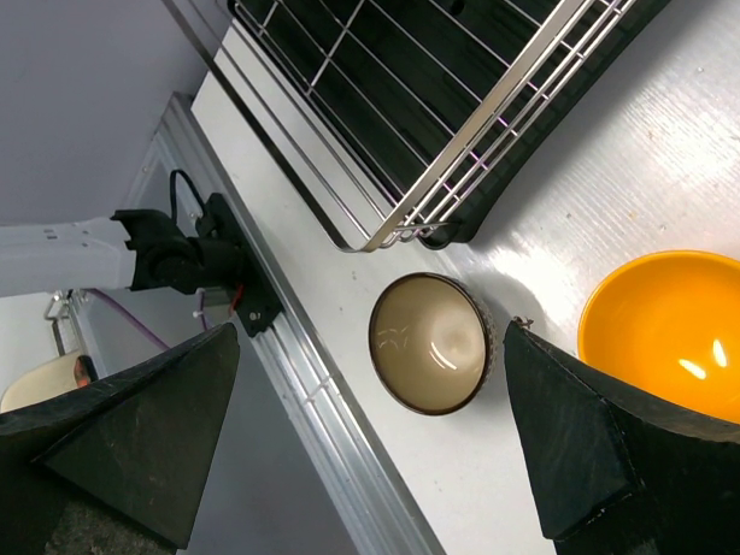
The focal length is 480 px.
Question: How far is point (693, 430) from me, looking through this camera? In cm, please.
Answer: 6.7 cm

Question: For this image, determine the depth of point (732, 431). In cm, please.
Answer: 6.6 cm

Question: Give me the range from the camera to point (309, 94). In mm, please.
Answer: 449 mm

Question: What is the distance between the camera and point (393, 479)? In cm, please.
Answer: 46.9 cm

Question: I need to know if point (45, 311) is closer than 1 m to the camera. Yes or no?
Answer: no

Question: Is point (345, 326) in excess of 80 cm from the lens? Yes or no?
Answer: no

